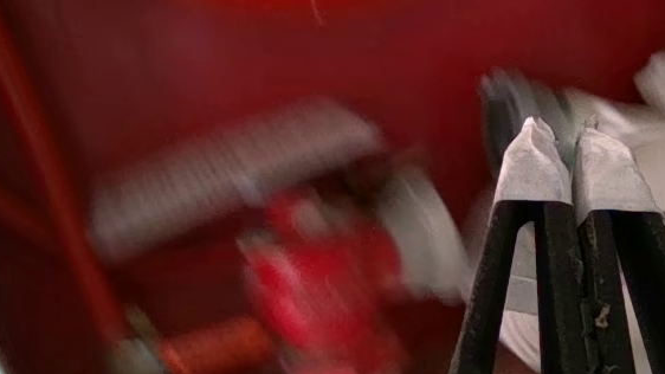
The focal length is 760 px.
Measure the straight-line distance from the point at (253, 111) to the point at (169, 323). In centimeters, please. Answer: 18.3cm
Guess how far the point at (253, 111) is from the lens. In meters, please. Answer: 0.658m
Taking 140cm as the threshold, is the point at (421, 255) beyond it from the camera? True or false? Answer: false
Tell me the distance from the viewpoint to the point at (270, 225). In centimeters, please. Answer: 60.3cm
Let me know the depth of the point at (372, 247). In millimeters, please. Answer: 597mm
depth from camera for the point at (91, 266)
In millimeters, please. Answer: 604mm
